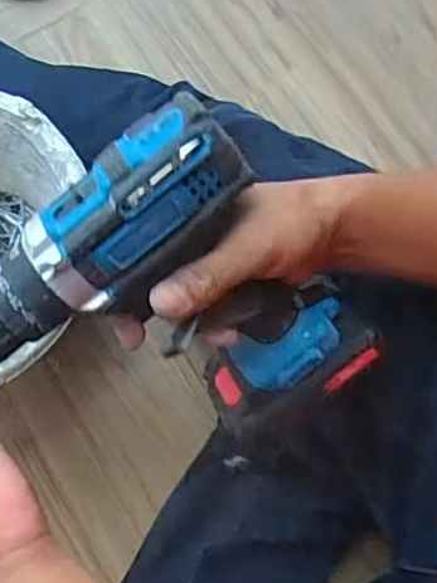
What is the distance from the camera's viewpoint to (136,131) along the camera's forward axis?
14.33 inches

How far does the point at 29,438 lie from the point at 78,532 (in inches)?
3.46

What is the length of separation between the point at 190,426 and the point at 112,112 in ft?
0.923

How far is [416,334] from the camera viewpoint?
19.14 inches

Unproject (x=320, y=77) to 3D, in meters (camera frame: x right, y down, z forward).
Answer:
(0.104, -0.222, 0.729)

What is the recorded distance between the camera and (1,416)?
0.615 meters

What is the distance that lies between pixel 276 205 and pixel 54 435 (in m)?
0.347

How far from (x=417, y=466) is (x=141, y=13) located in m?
0.505

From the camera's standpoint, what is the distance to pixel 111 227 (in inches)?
13.27

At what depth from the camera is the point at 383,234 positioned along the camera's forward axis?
1.381 ft

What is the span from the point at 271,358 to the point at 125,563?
287 mm

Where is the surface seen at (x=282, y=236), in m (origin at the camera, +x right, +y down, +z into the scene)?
(0.032, -0.030, 0.373)

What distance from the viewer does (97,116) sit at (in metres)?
0.569

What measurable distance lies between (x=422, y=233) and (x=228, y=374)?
0.144 metres

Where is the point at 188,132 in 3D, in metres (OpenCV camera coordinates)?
(-0.015, -0.076, 0.333)

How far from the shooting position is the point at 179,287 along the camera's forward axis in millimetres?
358

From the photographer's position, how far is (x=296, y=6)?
733 millimetres

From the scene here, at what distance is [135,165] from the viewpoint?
339 mm
